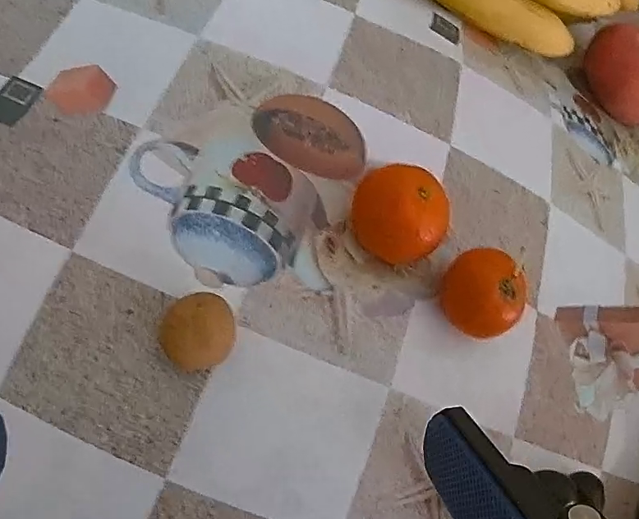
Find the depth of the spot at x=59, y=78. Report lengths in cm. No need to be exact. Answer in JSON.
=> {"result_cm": 20}
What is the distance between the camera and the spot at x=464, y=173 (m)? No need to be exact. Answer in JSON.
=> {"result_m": 0.24}
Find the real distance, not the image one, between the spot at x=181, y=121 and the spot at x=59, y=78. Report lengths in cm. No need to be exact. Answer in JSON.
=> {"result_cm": 6}
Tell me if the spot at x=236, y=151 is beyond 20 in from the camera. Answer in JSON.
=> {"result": false}
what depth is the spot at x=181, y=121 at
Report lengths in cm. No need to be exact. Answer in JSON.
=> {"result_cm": 21}
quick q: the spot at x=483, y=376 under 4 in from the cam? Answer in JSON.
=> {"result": false}
